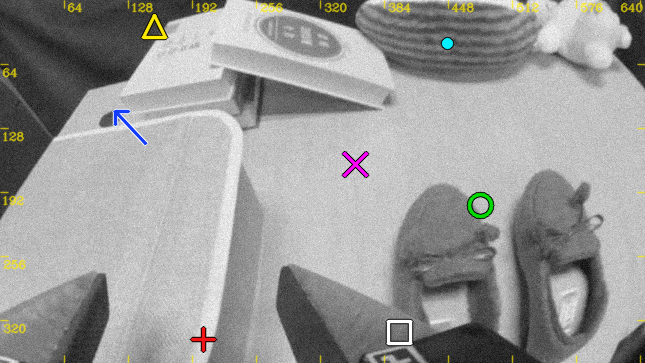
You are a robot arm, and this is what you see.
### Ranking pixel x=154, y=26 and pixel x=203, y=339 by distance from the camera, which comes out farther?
pixel x=154, y=26

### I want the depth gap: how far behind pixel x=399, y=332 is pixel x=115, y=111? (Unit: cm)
about 53.6 centimetres

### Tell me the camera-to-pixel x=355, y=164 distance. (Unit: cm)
about 45.4 centimetres

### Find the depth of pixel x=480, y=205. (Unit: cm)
about 37.5 centimetres

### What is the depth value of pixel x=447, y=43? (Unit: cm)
about 47.8 centimetres

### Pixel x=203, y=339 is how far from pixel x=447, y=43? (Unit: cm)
about 50.9 centimetres

